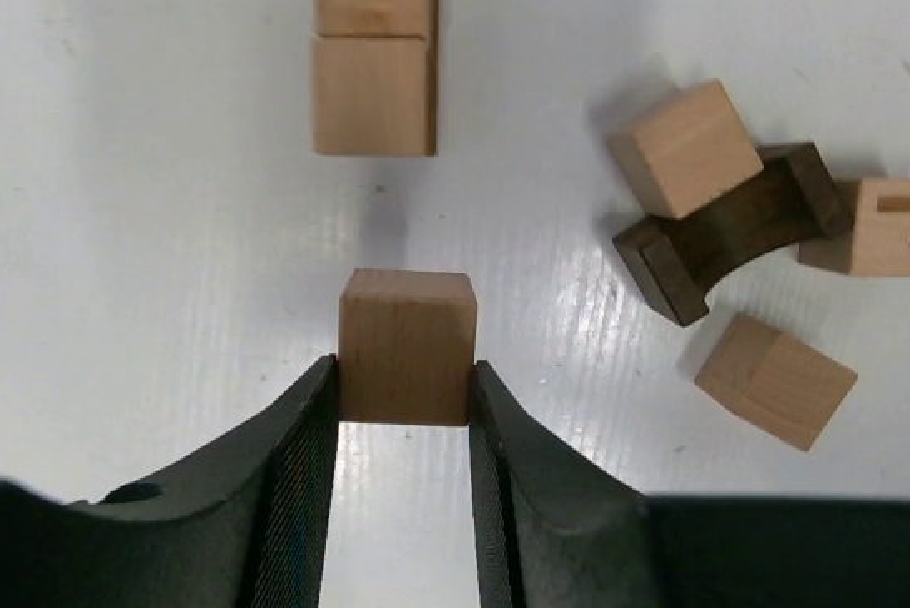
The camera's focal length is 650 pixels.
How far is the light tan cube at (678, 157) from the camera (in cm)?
18.6
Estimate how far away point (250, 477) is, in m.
0.081
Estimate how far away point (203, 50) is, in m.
0.210
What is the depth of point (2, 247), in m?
0.222
